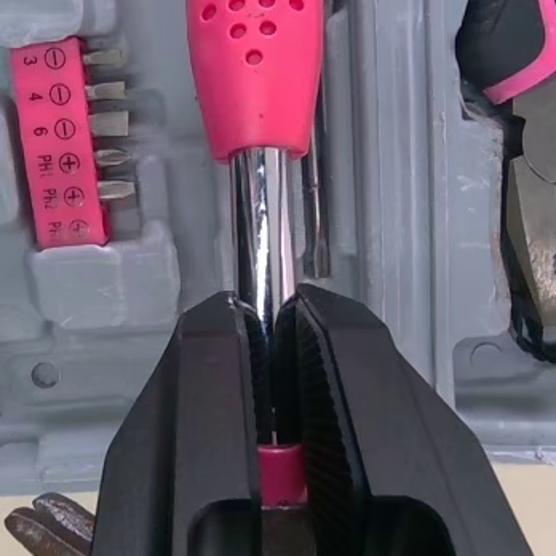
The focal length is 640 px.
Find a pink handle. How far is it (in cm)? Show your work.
Pixel: (254, 5)
Edge pixels: (187, 15), (321, 13)
Size in pixels = √((321 − 187)² + (15 − 13)²) = 134 px
Physical size ≈ 2.2 cm
Distance from the camera = focal length × physical size ÷ size in pixels = 640 × 2.2 ÷ 134 = 10.5 cm
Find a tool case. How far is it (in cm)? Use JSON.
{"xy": [34, 341], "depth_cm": 15.7}
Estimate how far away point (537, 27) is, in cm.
13.1
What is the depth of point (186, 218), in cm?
14.8
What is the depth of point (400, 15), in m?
0.132
